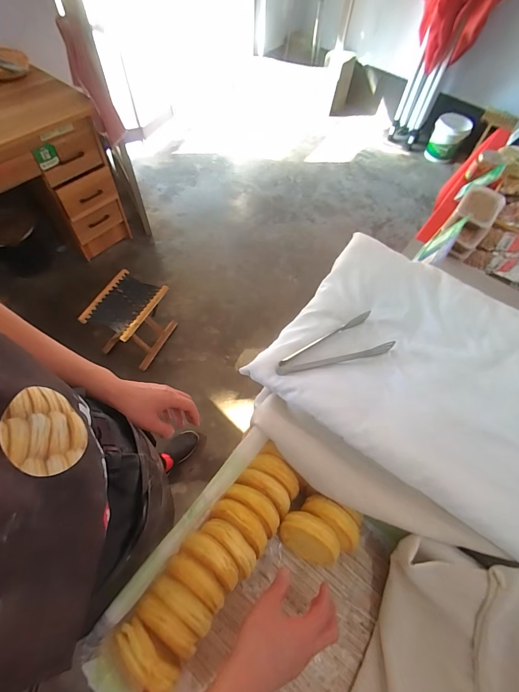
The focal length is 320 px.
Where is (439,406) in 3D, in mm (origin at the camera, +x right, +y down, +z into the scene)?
(323, 109, 578)

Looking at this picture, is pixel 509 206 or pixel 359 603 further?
pixel 509 206

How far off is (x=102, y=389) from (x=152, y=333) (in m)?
1.232

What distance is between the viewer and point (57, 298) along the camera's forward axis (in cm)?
179.9

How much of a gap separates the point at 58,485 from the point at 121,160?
259.9cm

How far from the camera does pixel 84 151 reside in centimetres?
161.1

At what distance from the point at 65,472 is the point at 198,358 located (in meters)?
1.458

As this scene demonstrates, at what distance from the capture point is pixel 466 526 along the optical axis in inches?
18.94

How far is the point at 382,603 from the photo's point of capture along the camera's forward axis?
0.536m

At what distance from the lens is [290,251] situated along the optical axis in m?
2.003

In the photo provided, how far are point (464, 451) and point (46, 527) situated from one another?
581mm

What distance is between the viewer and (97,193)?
172.8cm

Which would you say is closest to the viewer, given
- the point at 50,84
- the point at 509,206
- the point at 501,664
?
the point at 501,664

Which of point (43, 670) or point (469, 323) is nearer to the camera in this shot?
point (43, 670)

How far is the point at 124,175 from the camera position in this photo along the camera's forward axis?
2266 mm

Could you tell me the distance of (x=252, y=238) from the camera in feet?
7.212

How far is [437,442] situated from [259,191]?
2495mm

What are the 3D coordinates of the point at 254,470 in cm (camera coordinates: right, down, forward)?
(-0.8, 21.4, 55.5)

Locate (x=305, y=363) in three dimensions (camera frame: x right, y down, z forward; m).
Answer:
(0.083, 0.033, 0.586)

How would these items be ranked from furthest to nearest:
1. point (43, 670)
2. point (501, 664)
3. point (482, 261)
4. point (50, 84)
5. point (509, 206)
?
point (50, 84)
point (509, 206)
point (482, 261)
point (501, 664)
point (43, 670)

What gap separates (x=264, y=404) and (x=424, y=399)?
29.1 centimetres

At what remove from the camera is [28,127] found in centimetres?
145.3

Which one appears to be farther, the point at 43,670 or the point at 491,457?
the point at 491,457
